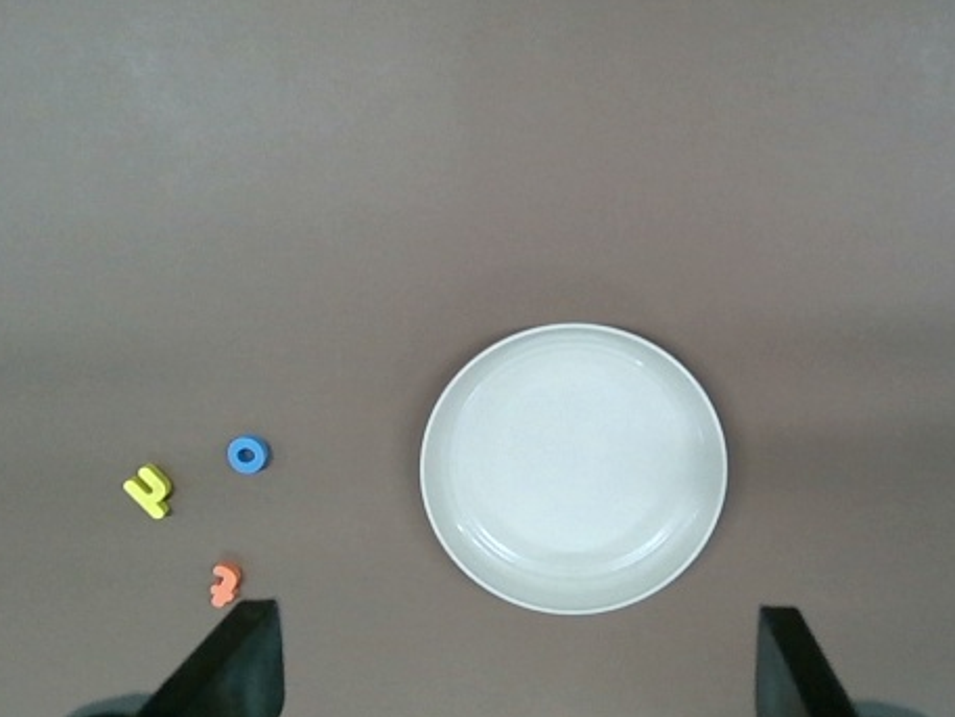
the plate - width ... 198 mm
